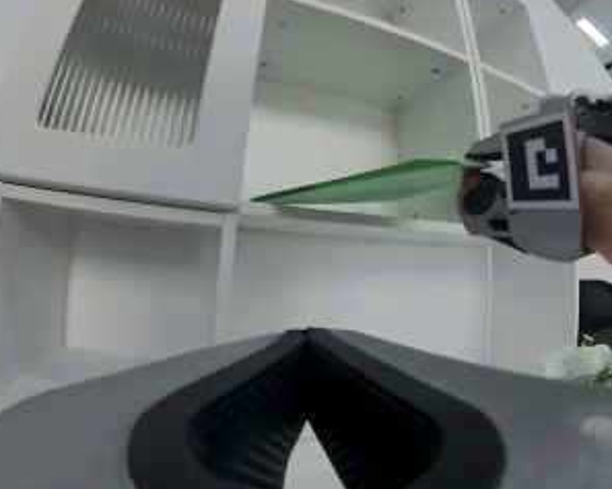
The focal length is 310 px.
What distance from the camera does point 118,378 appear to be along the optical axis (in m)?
0.079

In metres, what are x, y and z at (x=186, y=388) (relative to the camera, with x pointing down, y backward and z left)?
(0.038, -0.076, 0.030)

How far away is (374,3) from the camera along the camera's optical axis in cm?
67.3

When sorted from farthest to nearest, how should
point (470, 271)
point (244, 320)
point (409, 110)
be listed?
point (470, 271) → point (409, 110) → point (244, 320)

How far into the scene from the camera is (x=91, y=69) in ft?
0.935

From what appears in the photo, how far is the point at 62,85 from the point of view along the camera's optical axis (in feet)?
0.898

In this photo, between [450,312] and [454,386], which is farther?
[450,312]

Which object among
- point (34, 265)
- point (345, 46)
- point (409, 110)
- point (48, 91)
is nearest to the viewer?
point (48, 91)

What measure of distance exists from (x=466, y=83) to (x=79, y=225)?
76.2 centimetres

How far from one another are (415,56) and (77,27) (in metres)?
0.544

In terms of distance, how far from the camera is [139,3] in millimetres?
296

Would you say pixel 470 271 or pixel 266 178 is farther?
pixel 470 271

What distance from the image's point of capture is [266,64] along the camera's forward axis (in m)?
0.544

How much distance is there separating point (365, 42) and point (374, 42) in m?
0.015

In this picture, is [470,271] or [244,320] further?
[470,271]

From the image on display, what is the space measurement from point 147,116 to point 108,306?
0.370 metres

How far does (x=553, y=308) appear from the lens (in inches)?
24.24

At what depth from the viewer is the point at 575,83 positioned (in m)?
1.080

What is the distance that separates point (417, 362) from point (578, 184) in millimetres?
123

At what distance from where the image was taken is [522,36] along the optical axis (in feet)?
1.990

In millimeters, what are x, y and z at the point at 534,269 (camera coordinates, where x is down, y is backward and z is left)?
(81, -667, -553)

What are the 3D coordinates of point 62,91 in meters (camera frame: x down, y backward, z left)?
(-0.160, -0.274, 0.281)

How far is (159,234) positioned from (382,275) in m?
0.460
